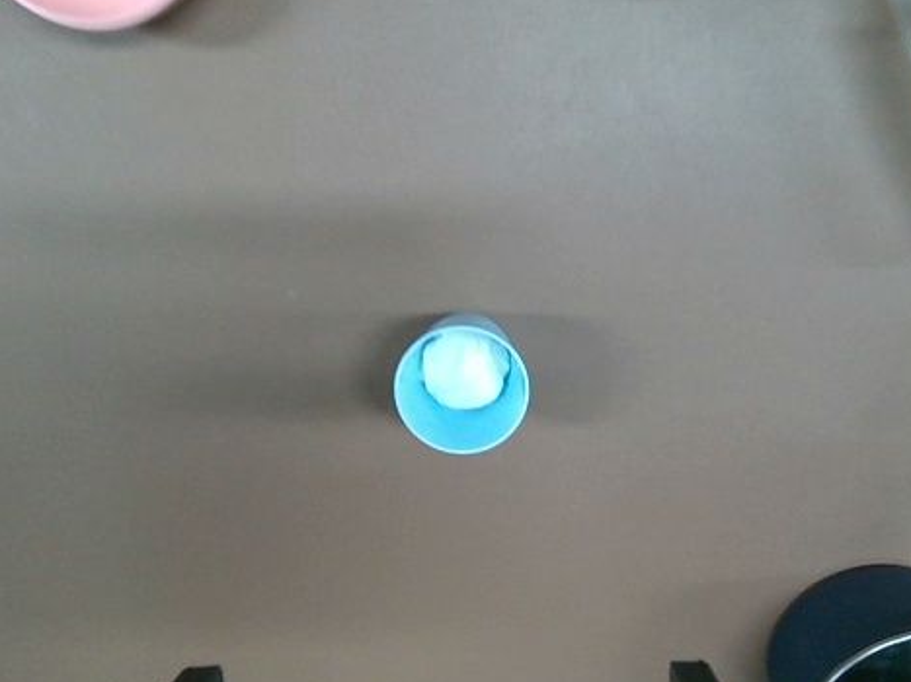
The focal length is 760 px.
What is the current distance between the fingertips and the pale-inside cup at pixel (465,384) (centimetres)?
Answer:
33.5
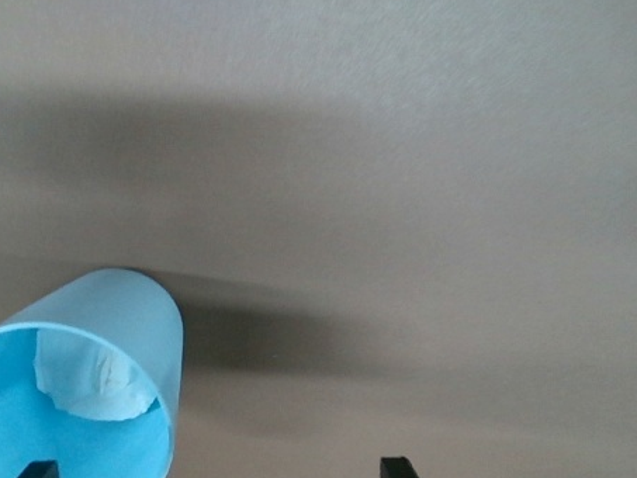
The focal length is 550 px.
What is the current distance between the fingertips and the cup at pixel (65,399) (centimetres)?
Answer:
9.8
